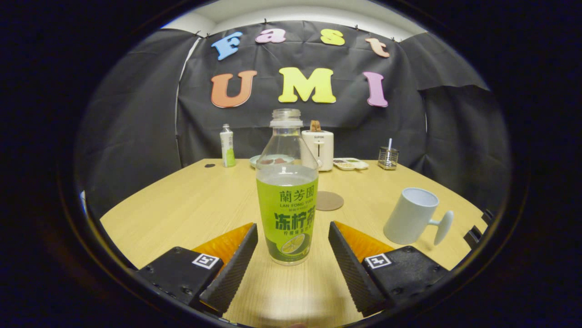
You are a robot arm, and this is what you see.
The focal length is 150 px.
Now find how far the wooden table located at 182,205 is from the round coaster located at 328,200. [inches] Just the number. 14.1
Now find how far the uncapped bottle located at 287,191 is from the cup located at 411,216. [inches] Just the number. 7.9
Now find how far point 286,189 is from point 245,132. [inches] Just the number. 30.0
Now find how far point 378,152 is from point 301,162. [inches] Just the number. 35.1
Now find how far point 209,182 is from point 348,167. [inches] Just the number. 20.6
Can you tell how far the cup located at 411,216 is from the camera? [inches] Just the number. 6.2
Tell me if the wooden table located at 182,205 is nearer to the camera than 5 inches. no
